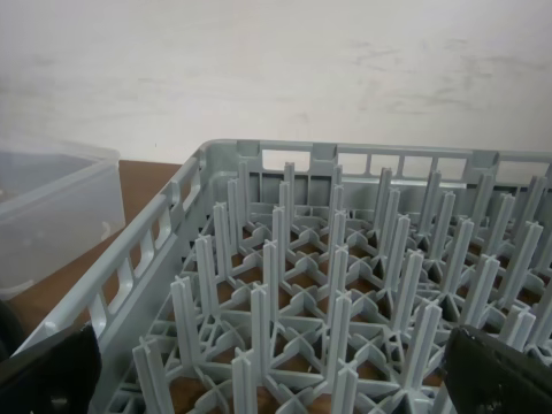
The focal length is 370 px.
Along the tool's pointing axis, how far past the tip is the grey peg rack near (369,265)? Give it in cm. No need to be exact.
25 cm in the pointing direction.
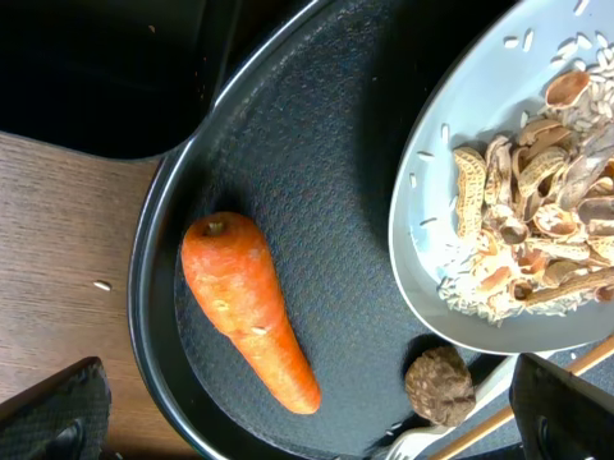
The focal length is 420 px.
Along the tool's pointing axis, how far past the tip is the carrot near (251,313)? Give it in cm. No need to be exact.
6 cm in the pointing direction.
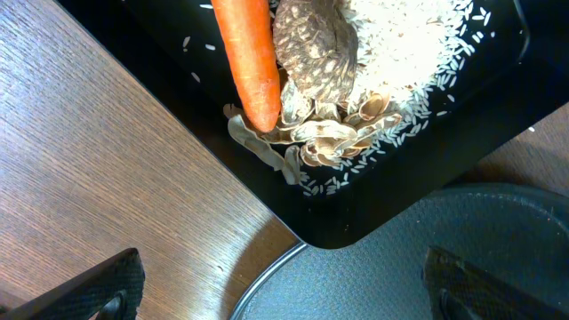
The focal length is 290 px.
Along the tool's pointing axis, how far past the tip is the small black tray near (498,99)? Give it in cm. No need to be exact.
9 cm in the pointing direction.
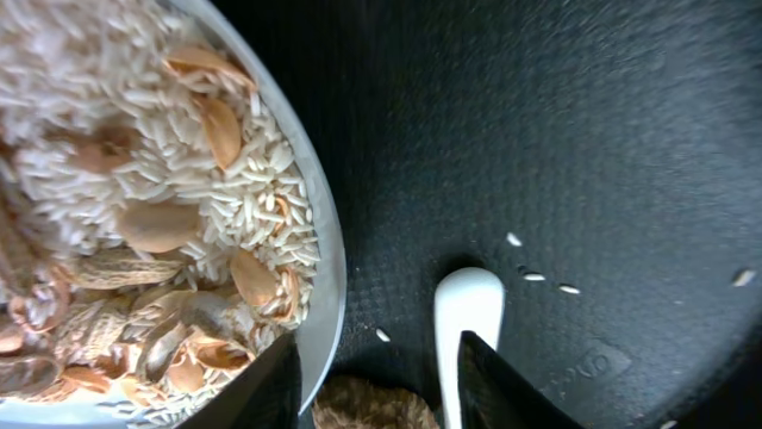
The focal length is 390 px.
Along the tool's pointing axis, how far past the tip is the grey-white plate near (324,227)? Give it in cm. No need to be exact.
2 cm in the pointing direction.
